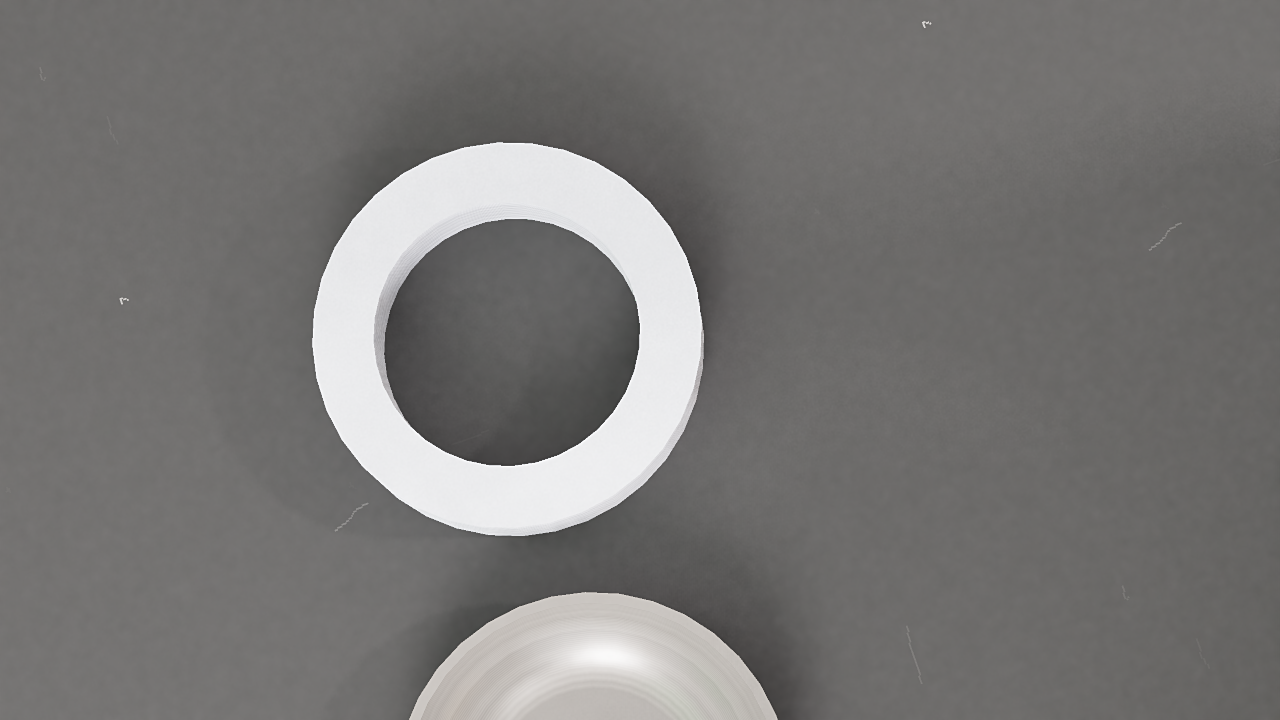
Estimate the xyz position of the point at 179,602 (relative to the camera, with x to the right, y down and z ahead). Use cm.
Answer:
(-13.3, 7.0, 92.6)

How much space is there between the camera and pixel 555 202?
3.001ft

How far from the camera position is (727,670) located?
2.946 ft

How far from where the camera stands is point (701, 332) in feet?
2.98

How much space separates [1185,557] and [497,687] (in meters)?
0.20

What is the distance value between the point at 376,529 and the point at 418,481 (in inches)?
1.20

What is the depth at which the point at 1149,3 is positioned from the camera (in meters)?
0.94

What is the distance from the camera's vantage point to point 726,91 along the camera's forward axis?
0.94 meters

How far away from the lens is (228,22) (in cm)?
95.2

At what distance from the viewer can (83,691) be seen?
92.4 centimetres

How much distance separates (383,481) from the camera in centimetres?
90.5

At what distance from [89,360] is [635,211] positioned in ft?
0.55

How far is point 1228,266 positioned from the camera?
3.040 ft

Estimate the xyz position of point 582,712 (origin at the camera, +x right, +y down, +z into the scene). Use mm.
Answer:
(-16, 100, 912)

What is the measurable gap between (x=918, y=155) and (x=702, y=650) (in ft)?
0.52

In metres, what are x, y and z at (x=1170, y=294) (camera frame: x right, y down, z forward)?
(0.153, -0.019, 0.926)

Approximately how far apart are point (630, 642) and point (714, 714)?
31 mm

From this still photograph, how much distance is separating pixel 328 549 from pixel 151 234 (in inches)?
4.24
